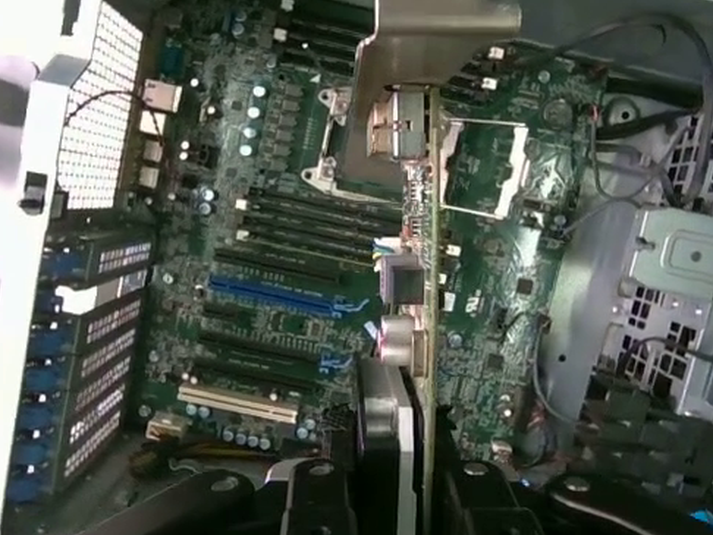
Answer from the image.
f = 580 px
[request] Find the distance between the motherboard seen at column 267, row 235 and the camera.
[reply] 40.8 cm
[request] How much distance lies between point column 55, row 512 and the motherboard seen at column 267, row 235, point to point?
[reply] 20.9 cm
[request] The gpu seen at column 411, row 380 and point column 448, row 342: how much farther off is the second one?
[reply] 28.1 cm
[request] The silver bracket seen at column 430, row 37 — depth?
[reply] 9.7 cm
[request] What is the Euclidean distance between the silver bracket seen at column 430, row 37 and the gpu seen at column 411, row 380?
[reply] 7.9 cm
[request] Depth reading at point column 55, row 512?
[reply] 31.5 cm
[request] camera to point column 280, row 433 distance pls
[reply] 42.5 cm
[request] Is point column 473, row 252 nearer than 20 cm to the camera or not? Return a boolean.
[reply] false
